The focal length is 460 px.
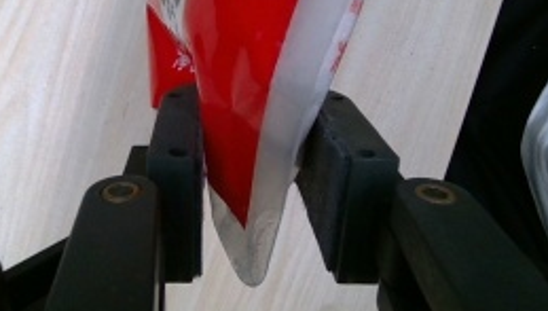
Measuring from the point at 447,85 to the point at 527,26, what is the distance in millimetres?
127

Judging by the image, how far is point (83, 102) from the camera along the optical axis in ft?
0.807

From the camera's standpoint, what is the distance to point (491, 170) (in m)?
0.346

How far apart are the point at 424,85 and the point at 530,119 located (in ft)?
0.341

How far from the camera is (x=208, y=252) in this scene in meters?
0.256

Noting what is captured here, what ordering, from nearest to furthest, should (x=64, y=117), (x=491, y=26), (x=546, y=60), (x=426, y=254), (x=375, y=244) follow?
(x=426, y=254)
(x=375, y=244)
(x=64, y=117)
(x=491, y=26)
(x=546, y=60)

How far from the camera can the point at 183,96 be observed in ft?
0.354

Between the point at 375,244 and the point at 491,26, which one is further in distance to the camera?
the point at 491,26

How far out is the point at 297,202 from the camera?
0.856 feet

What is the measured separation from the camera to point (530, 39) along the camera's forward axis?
0.344 m

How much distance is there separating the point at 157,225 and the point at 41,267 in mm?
18

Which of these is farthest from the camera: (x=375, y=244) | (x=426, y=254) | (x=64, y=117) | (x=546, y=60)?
(x=546, y=60)

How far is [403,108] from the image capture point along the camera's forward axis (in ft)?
0.865

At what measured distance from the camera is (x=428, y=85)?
0.868 ft

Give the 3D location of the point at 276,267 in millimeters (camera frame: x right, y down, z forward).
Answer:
(0, 61, 260)

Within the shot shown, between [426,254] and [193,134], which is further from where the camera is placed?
[193,134]

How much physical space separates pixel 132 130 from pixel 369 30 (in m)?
0.144

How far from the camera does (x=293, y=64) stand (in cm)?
7.9

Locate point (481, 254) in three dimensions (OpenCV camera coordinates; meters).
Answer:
(0.028, 0.013, 0.066)

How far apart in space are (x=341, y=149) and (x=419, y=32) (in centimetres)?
20.4

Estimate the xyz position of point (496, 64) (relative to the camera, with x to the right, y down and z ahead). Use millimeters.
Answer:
(160, -67, 348)
